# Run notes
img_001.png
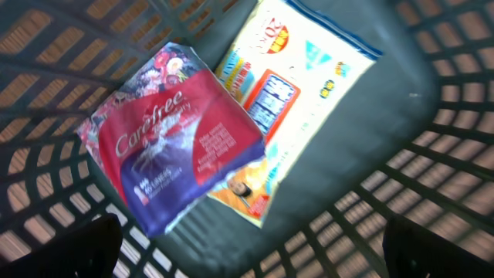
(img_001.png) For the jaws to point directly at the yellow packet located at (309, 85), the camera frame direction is up.
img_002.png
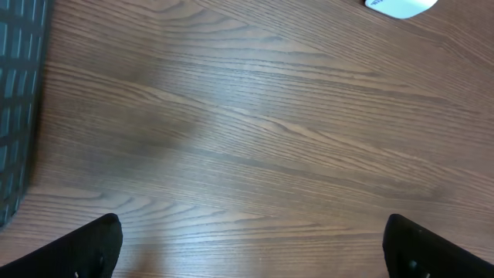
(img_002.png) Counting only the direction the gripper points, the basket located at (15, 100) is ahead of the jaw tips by 6.4 in.
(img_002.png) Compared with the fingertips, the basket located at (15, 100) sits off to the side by 8.9 in to the left.
